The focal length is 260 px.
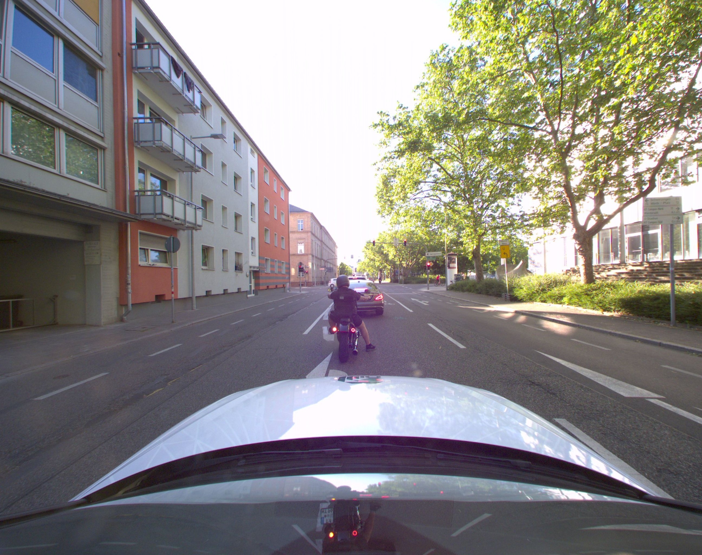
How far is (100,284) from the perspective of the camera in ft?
29.2

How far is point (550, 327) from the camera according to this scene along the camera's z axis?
7.91 meters

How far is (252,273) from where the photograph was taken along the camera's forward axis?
863 inches

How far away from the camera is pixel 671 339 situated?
19.5 ft

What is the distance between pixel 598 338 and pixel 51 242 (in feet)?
55.7

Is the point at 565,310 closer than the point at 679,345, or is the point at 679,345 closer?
the point at 679,345

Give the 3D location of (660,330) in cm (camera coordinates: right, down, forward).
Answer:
(786, 138, 677)

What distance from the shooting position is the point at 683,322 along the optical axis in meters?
7.18

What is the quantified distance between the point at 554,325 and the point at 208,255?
16717 mm

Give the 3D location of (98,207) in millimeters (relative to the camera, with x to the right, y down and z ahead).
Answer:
(-7684, -2013, 7851)

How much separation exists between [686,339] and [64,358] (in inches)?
542

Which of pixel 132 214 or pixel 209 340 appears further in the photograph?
pixel 132 214

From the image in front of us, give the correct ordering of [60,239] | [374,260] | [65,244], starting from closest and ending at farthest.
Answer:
[60,239] < [65,244] < [374,260]

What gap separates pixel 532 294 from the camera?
13.3 meters

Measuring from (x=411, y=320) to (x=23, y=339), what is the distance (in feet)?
35.6

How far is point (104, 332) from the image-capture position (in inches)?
315

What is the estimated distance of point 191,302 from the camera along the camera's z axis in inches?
533

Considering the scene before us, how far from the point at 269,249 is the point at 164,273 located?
1346 cm

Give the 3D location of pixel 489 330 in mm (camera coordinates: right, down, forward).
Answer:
(3773, 1518, 7428)

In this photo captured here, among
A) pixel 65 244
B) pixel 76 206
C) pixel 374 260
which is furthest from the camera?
pixel 374 260

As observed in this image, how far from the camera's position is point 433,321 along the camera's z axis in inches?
350

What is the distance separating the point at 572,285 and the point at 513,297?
3137mm

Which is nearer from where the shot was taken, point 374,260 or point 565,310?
point 565,310
